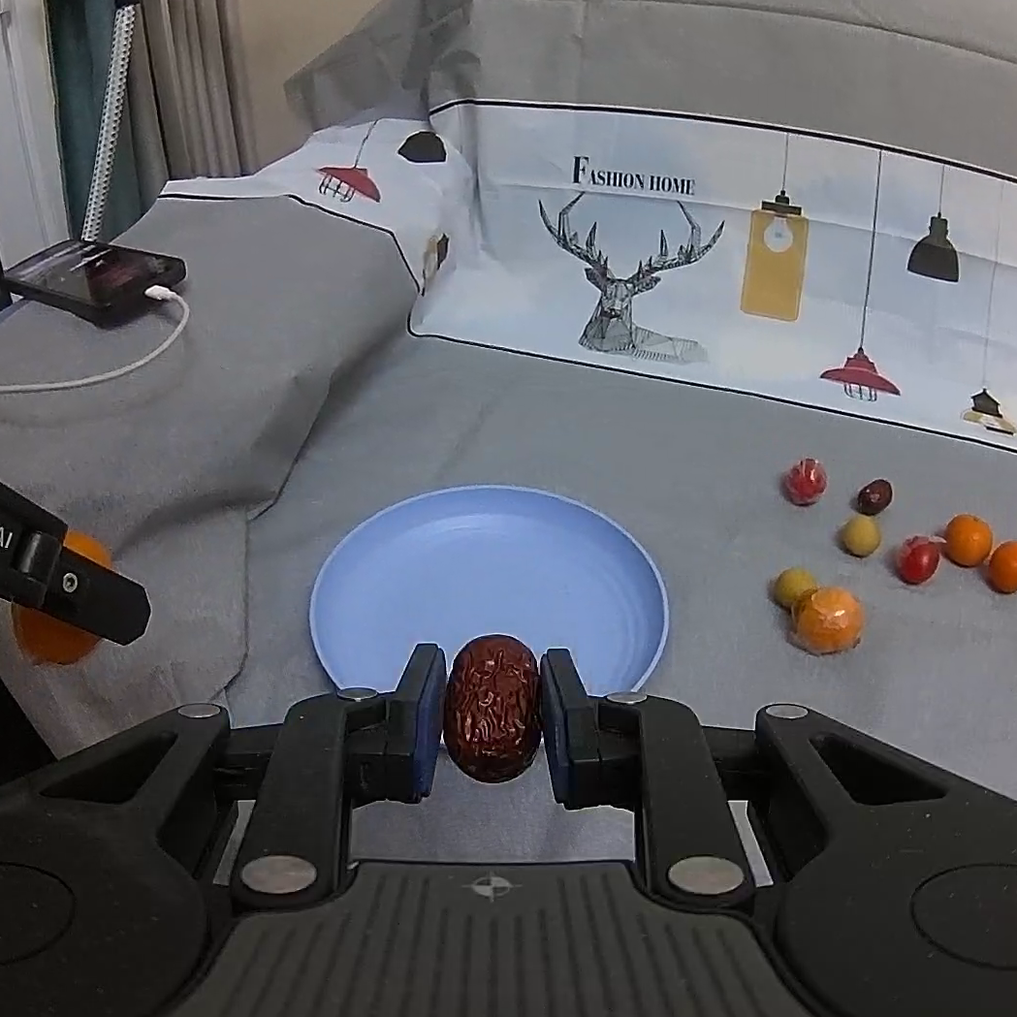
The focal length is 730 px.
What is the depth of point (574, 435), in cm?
57.3
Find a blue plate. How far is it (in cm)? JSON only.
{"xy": [449, 569], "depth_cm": 44.7}
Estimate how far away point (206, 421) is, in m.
0.42
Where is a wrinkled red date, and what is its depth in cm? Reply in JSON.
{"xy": [492, 726], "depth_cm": 11.8}
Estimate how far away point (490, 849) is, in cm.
30.8
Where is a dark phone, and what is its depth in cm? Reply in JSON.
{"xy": [93, 280], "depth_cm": 42.4}
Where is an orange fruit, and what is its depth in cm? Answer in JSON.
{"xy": [45, 639], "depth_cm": 17.8}
